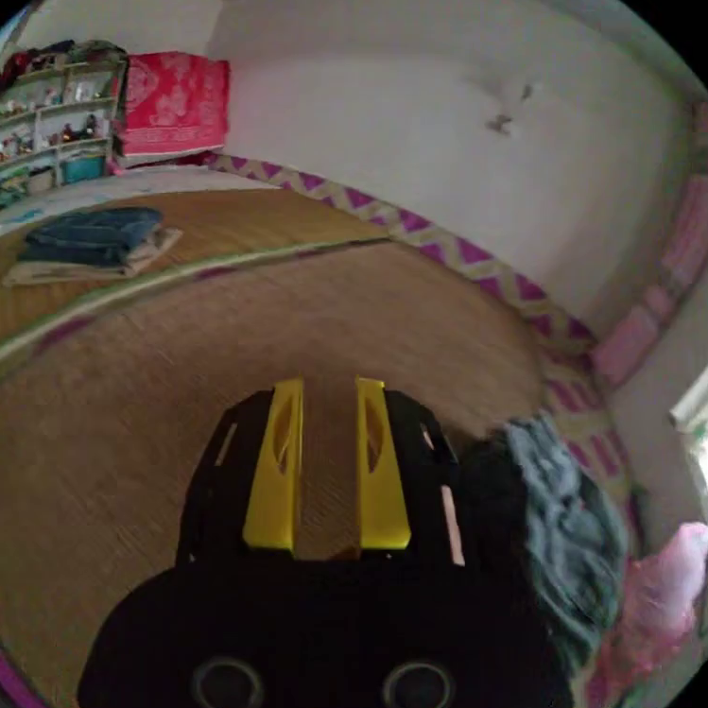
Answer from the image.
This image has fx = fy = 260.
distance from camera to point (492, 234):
150cm.
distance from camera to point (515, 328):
125cm.
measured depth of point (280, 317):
61cm.
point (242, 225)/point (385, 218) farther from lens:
Point (385, 218).
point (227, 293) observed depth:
60cm.
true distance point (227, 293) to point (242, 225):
57cm.
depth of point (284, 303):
65cm.
